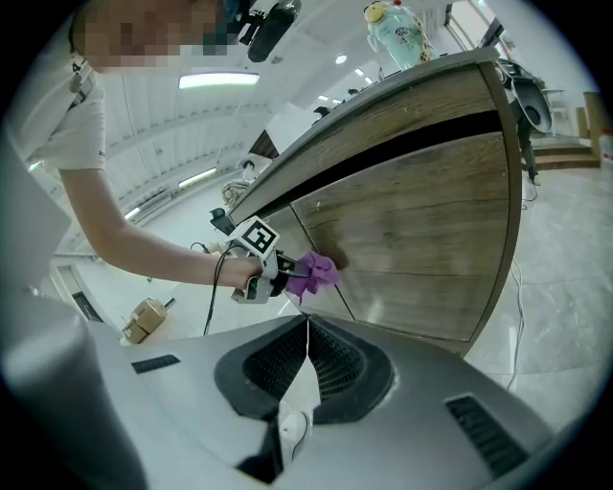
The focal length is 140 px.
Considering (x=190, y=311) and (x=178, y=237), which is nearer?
(x=190, y=311)

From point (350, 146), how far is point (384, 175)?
0.201ft

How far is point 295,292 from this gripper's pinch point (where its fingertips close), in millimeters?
225

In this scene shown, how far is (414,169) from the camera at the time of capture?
0.146 metres

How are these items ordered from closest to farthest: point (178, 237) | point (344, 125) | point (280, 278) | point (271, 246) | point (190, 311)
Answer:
point (344, 125)
point (271, 246)
point (280, 278)
point (190, 311)
point (178, 237)

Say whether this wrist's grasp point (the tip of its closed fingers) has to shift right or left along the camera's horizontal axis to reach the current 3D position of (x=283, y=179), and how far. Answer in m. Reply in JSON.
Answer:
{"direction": "left", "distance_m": 0.042}

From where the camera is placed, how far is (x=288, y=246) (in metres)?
0.427

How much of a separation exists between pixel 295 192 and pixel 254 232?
119 millimetres

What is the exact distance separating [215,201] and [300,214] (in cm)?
533.0

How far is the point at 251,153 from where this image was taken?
4.404 metres

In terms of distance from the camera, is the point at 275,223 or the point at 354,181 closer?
the point at 354,181

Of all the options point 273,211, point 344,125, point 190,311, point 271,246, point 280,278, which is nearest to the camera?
point 344,125

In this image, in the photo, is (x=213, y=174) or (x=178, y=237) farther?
(x=213, y=174)

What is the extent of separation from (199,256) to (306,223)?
223mm

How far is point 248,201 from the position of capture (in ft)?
1.329

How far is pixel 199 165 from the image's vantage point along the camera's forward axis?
3127mm

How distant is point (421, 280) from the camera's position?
0.746 ft

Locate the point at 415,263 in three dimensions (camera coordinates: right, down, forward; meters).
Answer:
(0.187, 0.032, 0.219)

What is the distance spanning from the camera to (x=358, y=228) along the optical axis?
0.252 m

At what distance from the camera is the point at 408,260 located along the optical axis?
22.4 cm

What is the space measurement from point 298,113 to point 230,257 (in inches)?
147.17

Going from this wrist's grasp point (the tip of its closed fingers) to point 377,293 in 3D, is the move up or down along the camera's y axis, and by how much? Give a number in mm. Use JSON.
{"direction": "down", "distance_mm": 63}

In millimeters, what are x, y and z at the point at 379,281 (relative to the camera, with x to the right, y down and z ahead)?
(158, 81, 297)

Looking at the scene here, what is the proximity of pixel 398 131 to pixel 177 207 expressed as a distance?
5.655 m

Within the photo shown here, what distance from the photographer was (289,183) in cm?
27.5

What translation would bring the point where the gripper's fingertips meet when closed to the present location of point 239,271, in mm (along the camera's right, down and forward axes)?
(-118, -5, 143)

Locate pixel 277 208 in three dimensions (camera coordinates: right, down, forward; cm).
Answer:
(-7.7, -9.4, 35.5)
